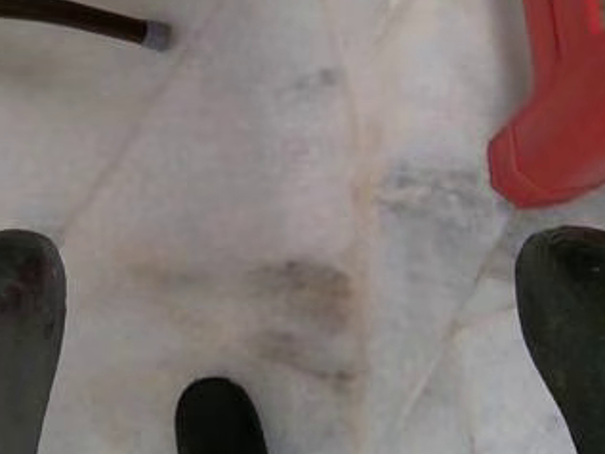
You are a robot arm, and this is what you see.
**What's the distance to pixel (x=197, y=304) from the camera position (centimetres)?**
Looks like 66.1 centimetres.

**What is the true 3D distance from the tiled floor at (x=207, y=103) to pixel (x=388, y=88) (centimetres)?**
Close to 16.1 centimetres.

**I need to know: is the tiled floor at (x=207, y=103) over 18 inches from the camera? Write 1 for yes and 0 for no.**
1

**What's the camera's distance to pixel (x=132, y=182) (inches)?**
Maybe 26.5 inches.

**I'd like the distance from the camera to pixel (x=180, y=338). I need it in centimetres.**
Roughly 65.6 centimetres.

